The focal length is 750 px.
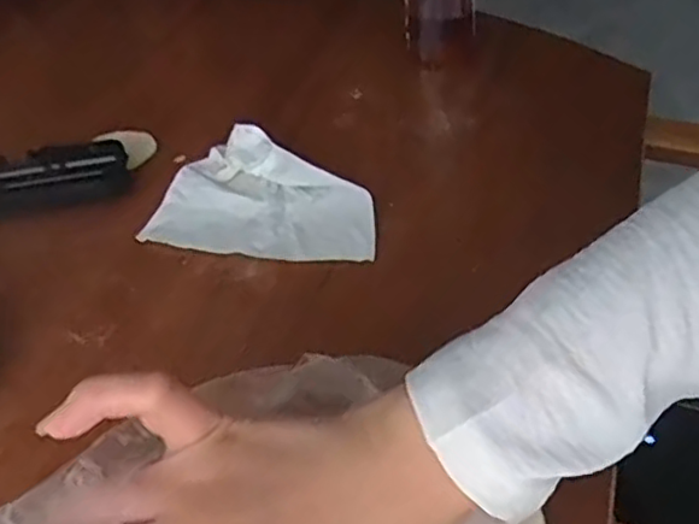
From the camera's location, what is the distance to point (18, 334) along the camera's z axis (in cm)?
48.9

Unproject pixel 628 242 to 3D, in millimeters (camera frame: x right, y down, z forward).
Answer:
(117, -8, 303)

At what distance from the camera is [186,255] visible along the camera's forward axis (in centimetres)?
52.4

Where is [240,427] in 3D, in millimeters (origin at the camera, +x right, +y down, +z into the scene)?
(-38, 59, 276)

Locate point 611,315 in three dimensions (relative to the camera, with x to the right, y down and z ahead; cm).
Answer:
(10.3, 2.1, 28.6)

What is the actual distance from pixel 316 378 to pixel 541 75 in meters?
0.45

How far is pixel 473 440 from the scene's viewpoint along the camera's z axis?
27.5 centimetres

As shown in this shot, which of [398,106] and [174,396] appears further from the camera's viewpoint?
[398,106]

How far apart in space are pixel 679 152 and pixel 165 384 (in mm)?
714

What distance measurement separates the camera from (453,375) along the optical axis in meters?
0.29

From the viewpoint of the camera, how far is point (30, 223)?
21.89 inches

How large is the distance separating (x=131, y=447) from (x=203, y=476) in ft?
0.09

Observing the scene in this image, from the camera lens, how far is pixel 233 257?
51.4cm

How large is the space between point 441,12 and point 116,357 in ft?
1.31

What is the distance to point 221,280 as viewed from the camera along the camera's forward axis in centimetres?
50.2

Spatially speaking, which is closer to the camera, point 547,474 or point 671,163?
point 547,474

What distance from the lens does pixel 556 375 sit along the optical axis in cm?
28.1

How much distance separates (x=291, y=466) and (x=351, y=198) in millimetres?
287

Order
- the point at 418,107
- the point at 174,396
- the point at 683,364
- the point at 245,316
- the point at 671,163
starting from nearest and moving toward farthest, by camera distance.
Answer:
the point at 174,396
the point at 683,364
the point at 245,316
the point at 418,107
the point at 671,163

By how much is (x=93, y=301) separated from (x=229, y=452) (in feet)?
0.89

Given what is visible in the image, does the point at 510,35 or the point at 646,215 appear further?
the point at 510,35

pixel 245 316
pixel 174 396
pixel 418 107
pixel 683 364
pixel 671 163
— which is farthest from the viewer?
pixel 671 163

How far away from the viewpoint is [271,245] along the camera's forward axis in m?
0.52
